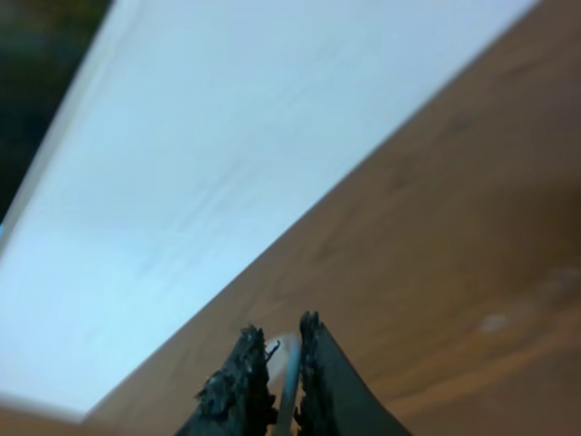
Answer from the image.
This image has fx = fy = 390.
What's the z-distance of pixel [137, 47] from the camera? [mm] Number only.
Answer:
458
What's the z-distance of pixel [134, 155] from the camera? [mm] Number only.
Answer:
546
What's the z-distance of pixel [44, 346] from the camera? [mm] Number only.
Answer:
814
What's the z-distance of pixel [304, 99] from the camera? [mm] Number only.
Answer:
516
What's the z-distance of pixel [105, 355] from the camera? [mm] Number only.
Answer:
846
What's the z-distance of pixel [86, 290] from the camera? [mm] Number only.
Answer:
711
